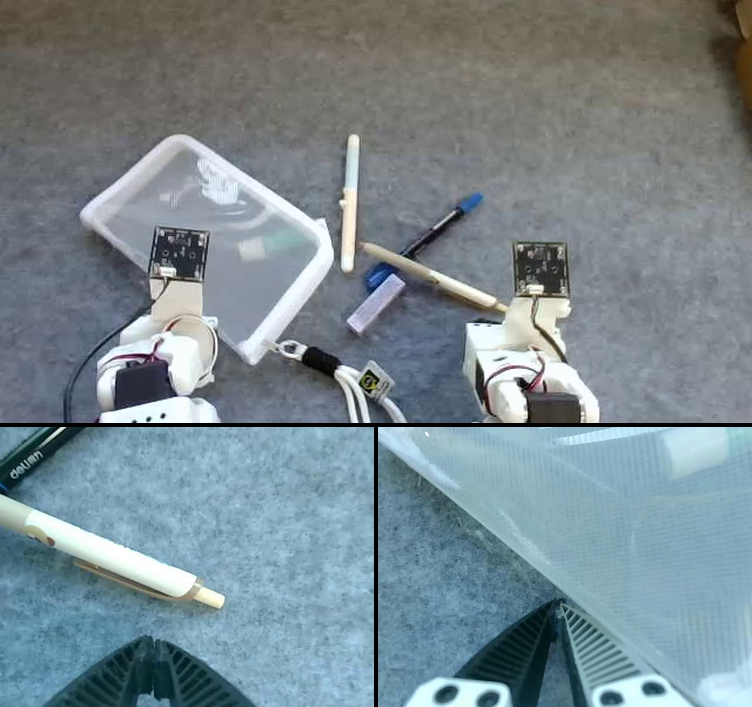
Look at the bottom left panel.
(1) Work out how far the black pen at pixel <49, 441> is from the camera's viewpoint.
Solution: 145mm
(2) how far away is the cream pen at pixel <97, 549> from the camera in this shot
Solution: 130mm
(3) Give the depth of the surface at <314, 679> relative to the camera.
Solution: 135mm
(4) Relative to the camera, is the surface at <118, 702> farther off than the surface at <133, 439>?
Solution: no
